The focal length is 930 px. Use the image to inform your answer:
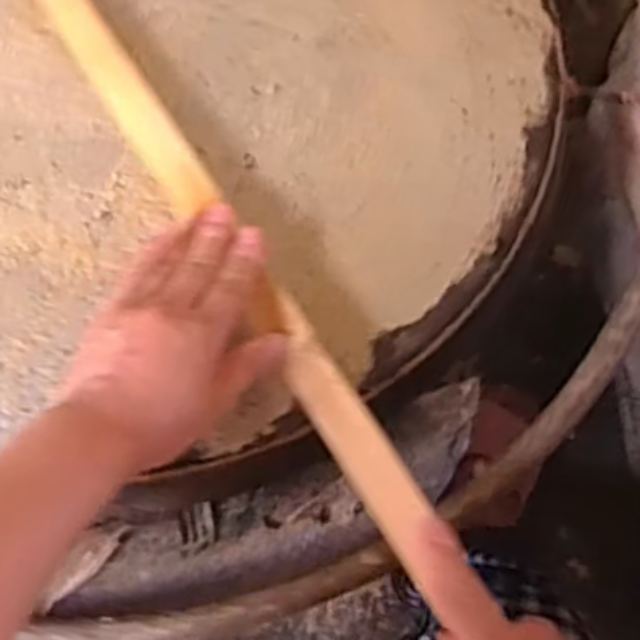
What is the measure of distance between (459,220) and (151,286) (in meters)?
0.21

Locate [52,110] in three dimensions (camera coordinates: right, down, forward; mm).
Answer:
(-186, -146, 627)

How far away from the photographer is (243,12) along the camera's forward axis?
66.8cm

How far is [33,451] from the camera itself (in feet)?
1.41

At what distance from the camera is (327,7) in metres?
0.68

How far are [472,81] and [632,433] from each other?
0.64m

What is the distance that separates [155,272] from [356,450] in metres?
0.15

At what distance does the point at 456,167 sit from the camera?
63.2 cm

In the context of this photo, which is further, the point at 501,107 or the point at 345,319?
the point at 501,107

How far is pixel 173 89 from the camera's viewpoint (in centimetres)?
63.8

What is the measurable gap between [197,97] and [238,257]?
0.475 feet

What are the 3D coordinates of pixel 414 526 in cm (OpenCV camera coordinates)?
(4.8, 10.8, 49.5)

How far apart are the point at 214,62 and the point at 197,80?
0.74 inches

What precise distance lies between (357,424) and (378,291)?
0.10 m

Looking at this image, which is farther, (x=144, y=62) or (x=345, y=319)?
(x=144, y=62)

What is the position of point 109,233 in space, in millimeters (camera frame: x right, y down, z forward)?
(-138, -57, 595)

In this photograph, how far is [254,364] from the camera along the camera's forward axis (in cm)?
53.5

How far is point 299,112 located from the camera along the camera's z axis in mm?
642

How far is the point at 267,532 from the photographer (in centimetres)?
72.4

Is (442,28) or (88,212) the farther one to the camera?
(442,28)

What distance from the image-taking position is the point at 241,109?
2.095 feet
